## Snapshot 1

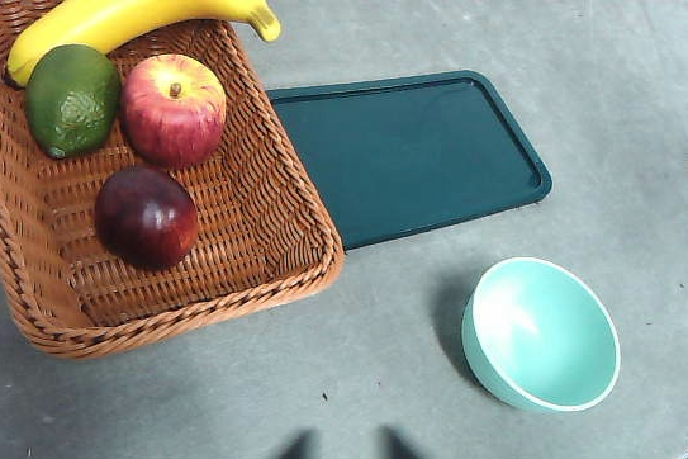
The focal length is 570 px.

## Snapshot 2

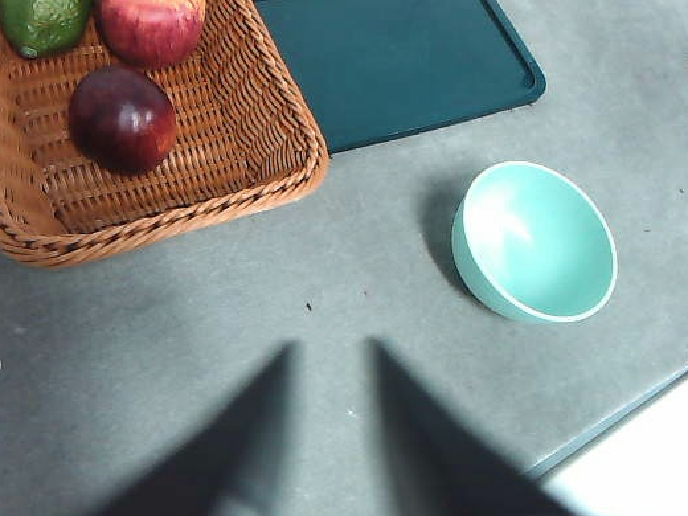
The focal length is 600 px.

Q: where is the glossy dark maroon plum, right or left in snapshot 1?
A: Left.
